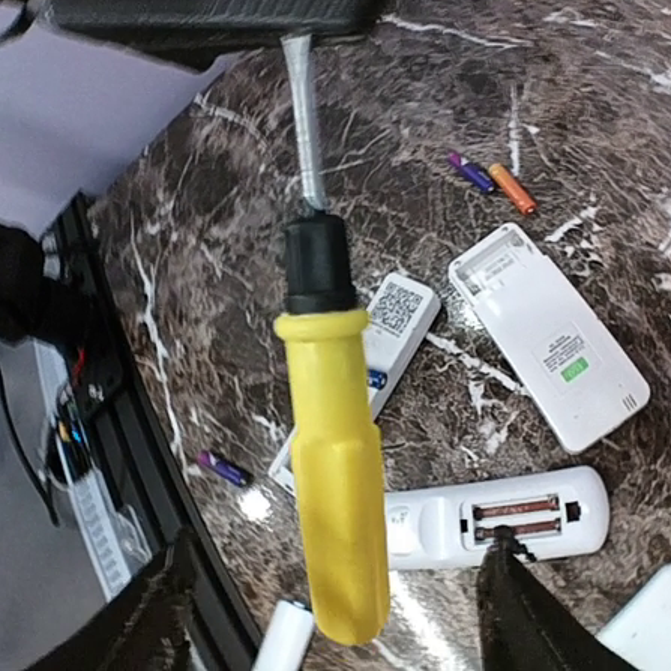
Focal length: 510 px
Operator: Suppose the purple battery at (213, 461) gets flicked horizontally so it crosses the whole picture before leaving. Does it go right or left?
Robot: right
Operator: In a horizontally flipped copy of this photo, which side would the purple battery at (213, 461) be on compared with the orange battery at (500, 174), right or left?
Robot: right
Operator: Rotating the image by a full turn, which half holds the orange battery at (500, 174), right or left?
Robot: right
